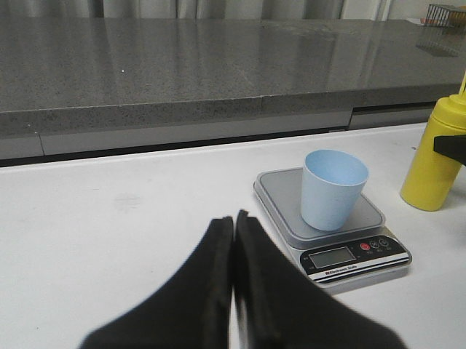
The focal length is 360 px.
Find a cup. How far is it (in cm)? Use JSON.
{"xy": [336, 176], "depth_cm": 46.5}
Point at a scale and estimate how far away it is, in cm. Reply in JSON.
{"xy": [360, 254], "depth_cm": 44.4}
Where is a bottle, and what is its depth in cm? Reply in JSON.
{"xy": [431, 176], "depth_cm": 52.6}
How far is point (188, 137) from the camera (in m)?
0.67
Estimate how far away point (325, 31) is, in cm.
112.6
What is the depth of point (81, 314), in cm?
37.5
